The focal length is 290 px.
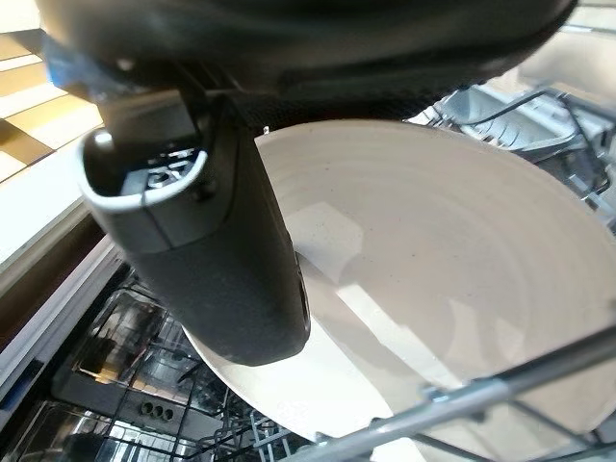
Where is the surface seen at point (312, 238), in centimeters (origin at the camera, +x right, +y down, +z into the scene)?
(0.2, -0.1, 14.4)

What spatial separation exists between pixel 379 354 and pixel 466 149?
0.113m

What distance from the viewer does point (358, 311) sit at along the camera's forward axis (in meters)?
0.155

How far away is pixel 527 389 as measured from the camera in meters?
0.121

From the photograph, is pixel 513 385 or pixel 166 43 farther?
pixel 513 385

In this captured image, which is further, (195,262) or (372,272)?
(372,272)

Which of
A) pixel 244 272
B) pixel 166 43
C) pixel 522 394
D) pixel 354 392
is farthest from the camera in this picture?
pixel 354 392

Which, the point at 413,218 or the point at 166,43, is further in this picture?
the point at 413,218

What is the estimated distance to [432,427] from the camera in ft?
0.488

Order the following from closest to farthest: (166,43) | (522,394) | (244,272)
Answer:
(166,43)
(244,272)
(522,394)

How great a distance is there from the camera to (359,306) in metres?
0.154

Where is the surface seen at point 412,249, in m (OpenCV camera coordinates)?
(0.048, 0.005, 0.134)

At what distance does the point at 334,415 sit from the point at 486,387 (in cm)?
8.8

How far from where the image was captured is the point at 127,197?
0.048 metres

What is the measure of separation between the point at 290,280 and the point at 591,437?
18.7 centimetres

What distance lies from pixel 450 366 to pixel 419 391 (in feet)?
0.080

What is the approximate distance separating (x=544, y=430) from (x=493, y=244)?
86 millimetres

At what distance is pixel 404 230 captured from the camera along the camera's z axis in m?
0.130

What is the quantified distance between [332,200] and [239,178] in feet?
0.261

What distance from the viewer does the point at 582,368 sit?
106mm

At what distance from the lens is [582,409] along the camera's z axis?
0.113m

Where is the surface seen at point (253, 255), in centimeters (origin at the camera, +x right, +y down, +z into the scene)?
(-1.2, 0.3, 6.2)

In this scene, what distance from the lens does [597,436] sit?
165 millimetres
